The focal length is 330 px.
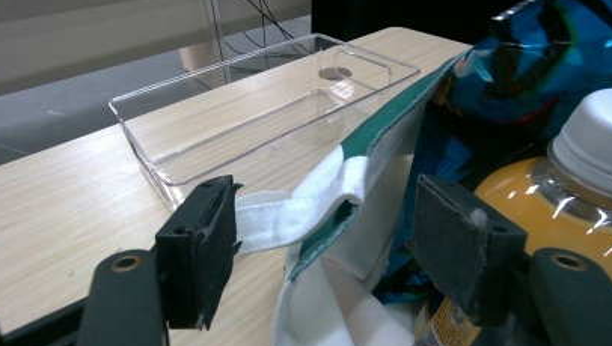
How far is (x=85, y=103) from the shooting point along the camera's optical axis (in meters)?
1.754

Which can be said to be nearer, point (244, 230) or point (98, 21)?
point (244, 230)

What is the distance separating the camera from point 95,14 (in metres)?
1.209

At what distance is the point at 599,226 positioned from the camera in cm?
9.6

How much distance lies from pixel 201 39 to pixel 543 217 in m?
1.666

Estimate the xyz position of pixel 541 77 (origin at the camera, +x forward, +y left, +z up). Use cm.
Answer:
(11.5, -8.2, 3.3)

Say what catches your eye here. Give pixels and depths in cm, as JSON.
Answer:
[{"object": "orange juice bottle", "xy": [569, 197], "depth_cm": 10.0}]

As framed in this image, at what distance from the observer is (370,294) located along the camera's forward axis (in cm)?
20.2

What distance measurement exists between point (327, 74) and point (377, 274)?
35.7 cm

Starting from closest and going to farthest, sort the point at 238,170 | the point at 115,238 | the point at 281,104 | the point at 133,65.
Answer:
1. the point at 115,238
2. the point at 238,170
3. the point at 281,104
4. the point at 133,65

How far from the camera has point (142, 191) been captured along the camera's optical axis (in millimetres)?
306

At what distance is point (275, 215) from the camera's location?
12.1cm

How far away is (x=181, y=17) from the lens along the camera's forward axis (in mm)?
1415

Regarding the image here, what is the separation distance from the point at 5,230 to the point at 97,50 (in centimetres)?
127.0

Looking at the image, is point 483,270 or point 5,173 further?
point 5,173

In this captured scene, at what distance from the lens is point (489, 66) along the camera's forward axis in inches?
4.95

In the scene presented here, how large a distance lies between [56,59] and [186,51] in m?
0.791

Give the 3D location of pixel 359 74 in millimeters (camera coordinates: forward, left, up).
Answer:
(493, -80, 148)
